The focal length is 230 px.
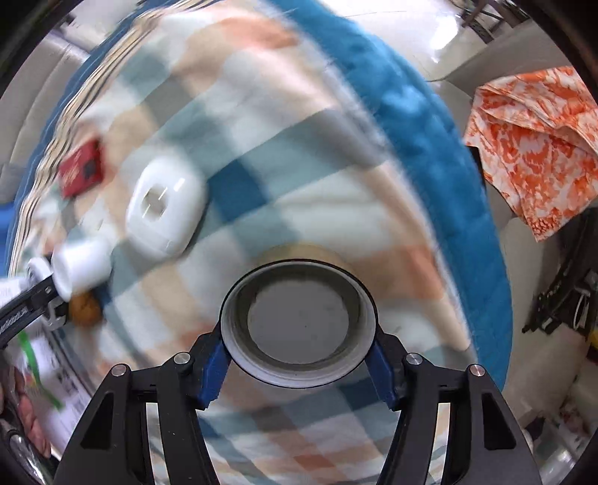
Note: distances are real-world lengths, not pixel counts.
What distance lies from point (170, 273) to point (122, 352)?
4.05 inches

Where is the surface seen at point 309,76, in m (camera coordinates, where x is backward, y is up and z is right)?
(-0.078, 0.077, 0.005)

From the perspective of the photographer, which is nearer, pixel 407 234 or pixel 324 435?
pixel 407 234

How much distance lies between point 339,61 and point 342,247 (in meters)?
0.089

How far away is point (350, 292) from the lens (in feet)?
0.287

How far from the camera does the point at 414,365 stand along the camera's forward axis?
0.216ft

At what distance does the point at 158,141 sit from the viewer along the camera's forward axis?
3.91 inches

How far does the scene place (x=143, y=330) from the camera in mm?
130

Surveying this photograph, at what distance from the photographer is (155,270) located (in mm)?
121

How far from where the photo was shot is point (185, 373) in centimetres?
6.4

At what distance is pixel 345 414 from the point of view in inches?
5.04

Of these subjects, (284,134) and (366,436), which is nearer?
(284,134)

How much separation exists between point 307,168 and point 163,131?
0.082 metres

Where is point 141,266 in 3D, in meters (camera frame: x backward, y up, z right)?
(-0.121, -0.008, -0.098)

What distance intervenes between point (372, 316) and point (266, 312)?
4.2 centimetres

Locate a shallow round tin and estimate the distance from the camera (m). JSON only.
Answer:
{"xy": [298, 323], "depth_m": 0.090}

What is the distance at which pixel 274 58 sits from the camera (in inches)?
2.91

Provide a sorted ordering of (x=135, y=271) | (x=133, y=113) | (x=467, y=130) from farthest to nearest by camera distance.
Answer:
(x=467, y=130) > (x=135, y=271) > (x=133, y=113)
